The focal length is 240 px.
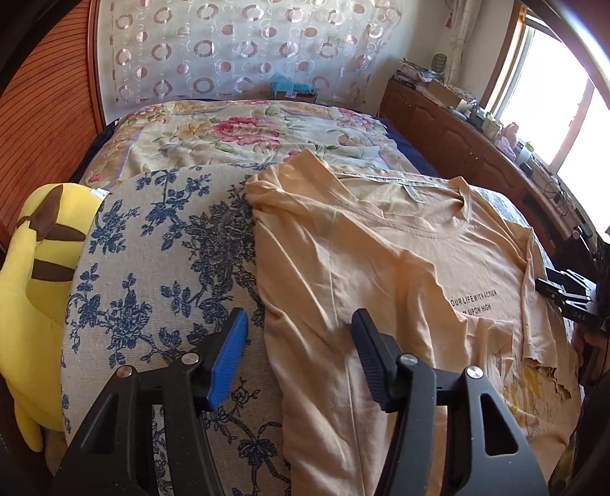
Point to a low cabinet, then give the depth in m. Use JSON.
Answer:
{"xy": [477, 144], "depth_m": 1.032}

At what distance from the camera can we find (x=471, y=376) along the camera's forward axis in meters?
0.059

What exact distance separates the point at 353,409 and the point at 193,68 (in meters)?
1.971

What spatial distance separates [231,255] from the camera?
0.485 feet

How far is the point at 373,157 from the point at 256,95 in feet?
4.120

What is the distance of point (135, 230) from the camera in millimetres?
145

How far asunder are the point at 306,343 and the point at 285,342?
0.033 feet

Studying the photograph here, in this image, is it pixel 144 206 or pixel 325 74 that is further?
pixel 325 74

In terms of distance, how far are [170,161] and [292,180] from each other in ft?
2.048

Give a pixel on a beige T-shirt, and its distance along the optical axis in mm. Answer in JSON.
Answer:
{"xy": [381, 268], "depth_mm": 145}

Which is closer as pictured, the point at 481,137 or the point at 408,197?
the point at 408,197

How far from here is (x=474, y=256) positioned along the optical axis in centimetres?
19.6

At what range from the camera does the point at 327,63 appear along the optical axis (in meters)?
1.389

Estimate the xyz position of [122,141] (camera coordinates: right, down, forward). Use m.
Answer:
(-0.647, -0.420, 0.602)

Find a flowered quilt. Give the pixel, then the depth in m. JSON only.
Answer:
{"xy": [248, 134], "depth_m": 0.791}

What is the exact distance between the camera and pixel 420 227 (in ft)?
0.654

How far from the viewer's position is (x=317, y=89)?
5.137 feet

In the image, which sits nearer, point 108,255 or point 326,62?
point 108,255

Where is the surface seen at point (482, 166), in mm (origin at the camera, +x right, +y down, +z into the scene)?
(1111, -554, 1039)

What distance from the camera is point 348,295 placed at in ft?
0.430

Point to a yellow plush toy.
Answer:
[29,286]
